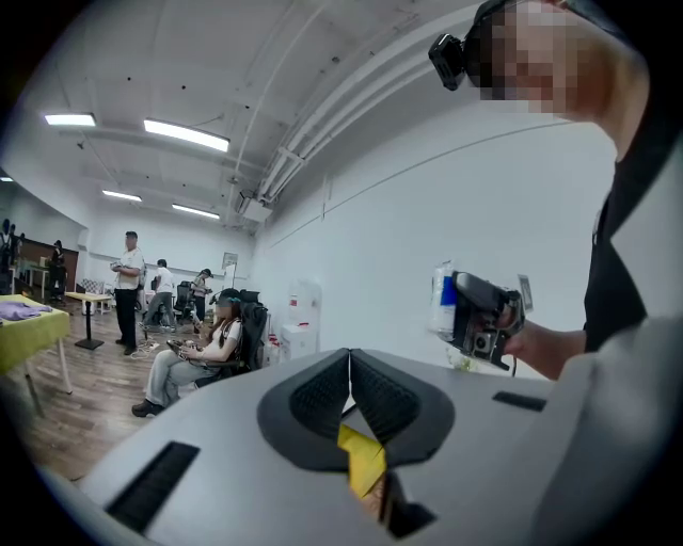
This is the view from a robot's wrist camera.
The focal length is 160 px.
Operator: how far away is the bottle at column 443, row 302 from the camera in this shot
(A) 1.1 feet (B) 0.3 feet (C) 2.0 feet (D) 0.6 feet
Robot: (D)
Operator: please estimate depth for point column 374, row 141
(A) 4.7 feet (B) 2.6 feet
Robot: (A)
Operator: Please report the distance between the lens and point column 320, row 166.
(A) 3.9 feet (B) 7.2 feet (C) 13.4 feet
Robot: (B)
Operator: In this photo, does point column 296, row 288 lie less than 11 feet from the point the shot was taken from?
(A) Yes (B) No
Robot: (A)
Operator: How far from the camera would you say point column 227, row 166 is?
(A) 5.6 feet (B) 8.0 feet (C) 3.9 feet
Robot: (B)
